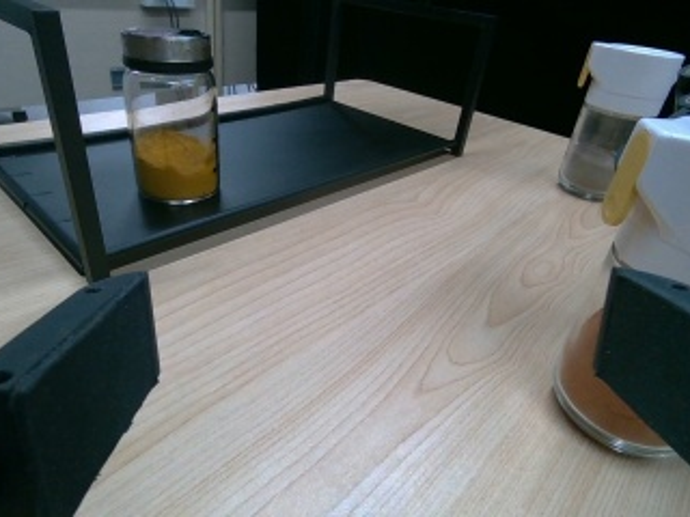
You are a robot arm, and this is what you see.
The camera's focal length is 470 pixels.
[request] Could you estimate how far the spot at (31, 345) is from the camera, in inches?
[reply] 2.4 in
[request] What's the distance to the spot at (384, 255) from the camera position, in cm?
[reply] 33.5 cm
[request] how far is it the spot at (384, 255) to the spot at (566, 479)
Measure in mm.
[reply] 180 mm
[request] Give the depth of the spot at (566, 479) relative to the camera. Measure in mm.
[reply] 194 mm
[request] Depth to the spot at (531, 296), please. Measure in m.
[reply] 0.315 m
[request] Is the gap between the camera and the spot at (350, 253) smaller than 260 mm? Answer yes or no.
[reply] no
